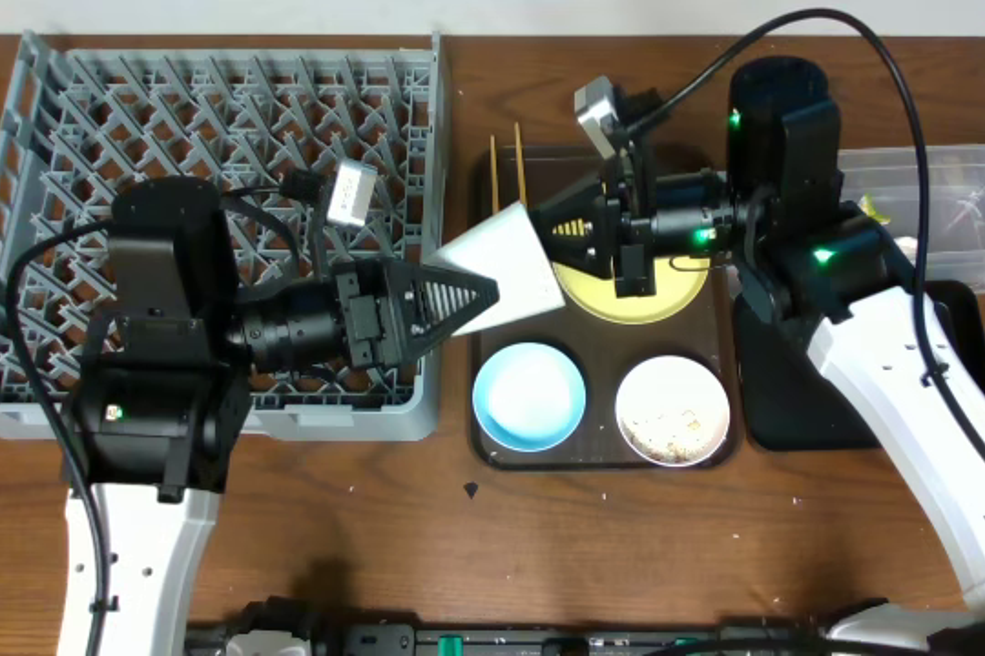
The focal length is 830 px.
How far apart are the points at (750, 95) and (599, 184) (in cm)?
11.6
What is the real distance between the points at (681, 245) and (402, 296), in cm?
19.7
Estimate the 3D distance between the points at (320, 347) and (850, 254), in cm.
32.8
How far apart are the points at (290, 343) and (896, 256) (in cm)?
36.9
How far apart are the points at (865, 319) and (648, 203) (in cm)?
15.1
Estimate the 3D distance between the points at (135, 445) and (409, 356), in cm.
15.6
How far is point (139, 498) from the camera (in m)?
0.42
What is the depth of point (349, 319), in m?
0.49
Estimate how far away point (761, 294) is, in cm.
51.9
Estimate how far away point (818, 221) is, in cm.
53.8
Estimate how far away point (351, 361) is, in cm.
49.5
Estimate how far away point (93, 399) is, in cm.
43.6
